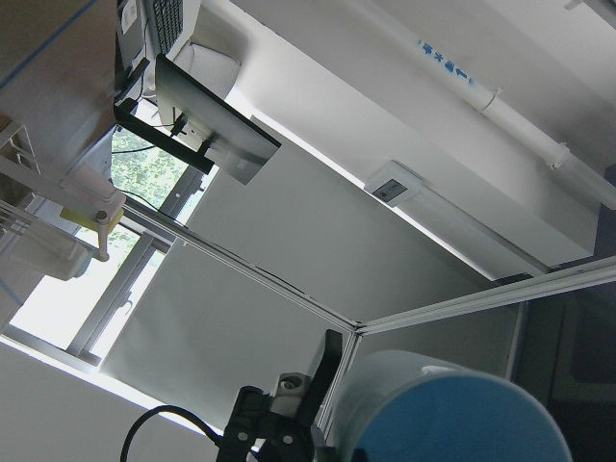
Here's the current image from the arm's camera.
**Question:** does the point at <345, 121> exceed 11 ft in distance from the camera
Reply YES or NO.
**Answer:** NO.

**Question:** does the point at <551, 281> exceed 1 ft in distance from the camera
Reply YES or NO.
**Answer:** YES.

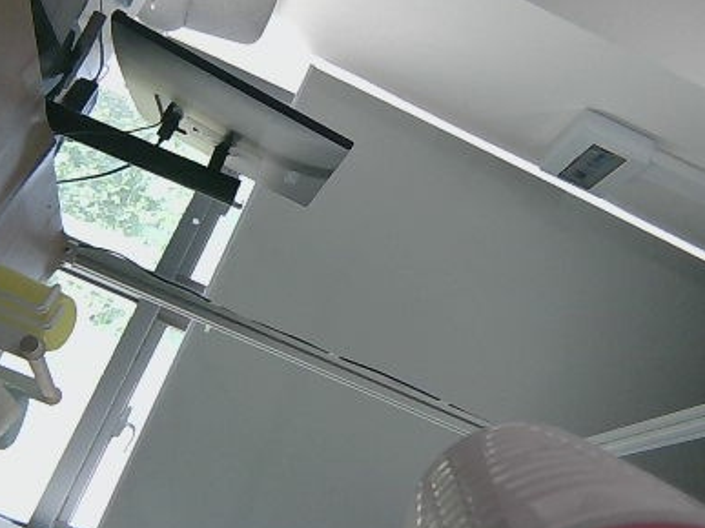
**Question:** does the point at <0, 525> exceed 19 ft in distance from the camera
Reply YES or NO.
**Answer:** NO.

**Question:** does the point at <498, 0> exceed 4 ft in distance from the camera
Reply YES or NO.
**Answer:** YES.

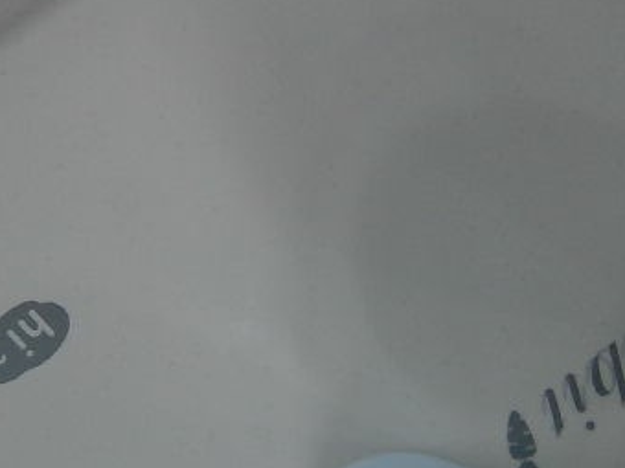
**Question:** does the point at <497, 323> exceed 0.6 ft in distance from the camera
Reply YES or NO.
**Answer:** YES.

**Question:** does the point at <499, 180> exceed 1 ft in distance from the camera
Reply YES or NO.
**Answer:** NO.

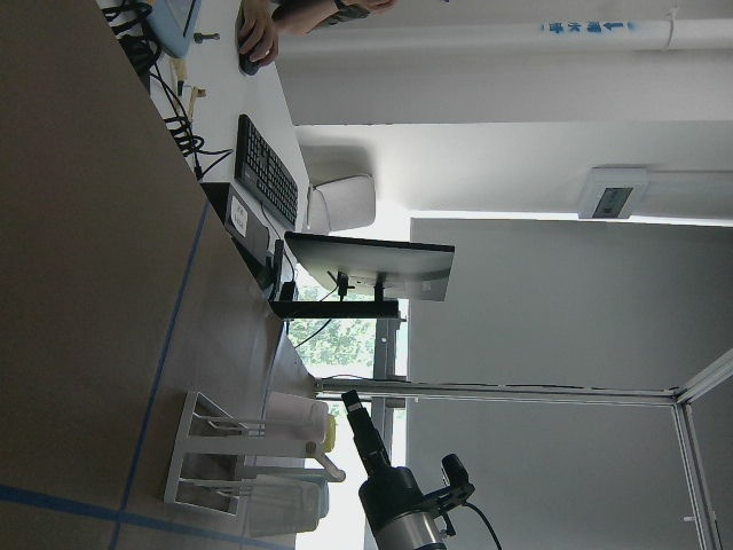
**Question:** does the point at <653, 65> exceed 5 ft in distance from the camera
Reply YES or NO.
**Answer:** YES.

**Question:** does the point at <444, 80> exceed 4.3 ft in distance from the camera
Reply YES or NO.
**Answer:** YES.

